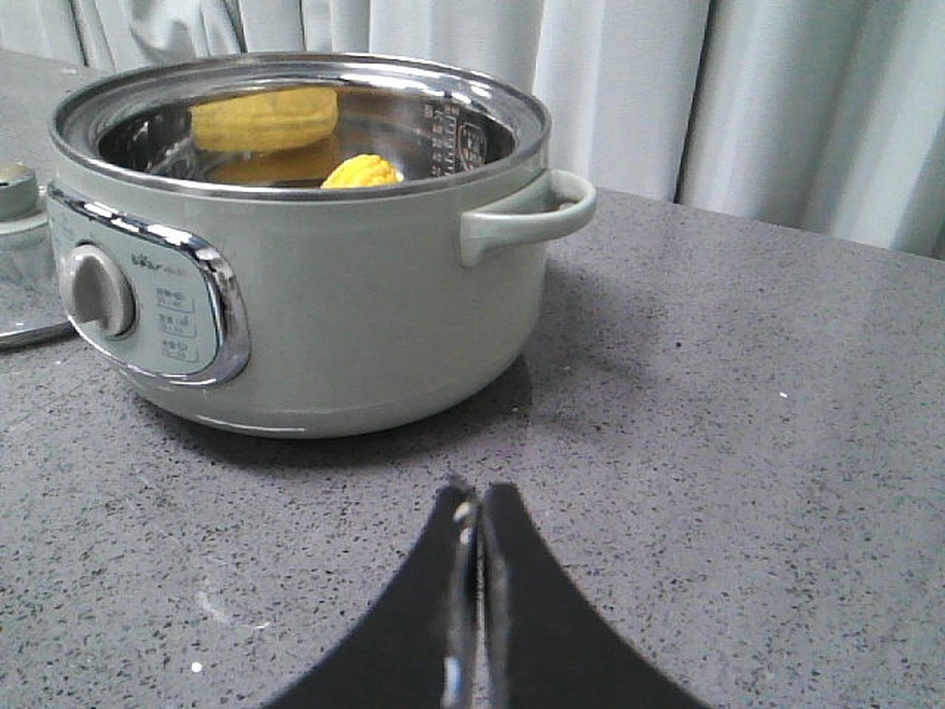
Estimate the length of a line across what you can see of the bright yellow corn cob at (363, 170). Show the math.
Real size ≈ 3.9 cm
Endpoints: (331, 173), (396, 168)
Size in pixels = √((396 − 331)² + (173 − 168)²) = 65 px
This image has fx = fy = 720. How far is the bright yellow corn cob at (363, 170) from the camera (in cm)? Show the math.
Distance from the camera = focal length × real size / size in pixels = 720 × 3.9 / 65 = 43.2 cm
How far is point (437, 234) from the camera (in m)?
0.295
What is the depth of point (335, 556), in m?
0.299
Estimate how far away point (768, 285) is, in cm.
51.9
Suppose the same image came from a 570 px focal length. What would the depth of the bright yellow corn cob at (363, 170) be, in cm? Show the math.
Distance from the camera = focal length × real size / size in pixels = 570 × 3.9 / 65 = 34.2 cm
